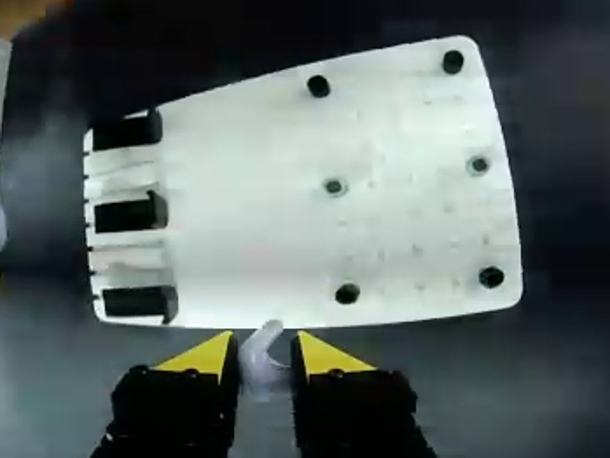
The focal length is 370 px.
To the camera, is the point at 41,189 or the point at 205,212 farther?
the point at 41,189

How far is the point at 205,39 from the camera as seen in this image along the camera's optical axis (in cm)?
23.8

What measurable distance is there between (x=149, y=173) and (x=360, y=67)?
15.9cm

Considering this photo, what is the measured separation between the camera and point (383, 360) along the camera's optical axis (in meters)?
0.207

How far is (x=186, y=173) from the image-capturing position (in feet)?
0.764

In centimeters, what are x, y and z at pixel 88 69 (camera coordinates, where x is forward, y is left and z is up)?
(27.2, 19.6, 14.4)

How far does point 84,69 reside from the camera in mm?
274

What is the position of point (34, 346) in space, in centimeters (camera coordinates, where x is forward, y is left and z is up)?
(29.6, 27.7, -13.0)

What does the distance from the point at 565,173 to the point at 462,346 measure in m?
0.118

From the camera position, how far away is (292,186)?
0.214 metres

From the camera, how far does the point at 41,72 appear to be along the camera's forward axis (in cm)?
29.6

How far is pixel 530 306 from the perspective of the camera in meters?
0.184

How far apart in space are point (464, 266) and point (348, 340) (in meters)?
0.079

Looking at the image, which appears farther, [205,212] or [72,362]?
[72,362]

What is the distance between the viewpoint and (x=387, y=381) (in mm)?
88

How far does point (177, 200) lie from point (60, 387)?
24.5 cm

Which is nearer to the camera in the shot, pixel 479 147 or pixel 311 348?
pixel 311 348
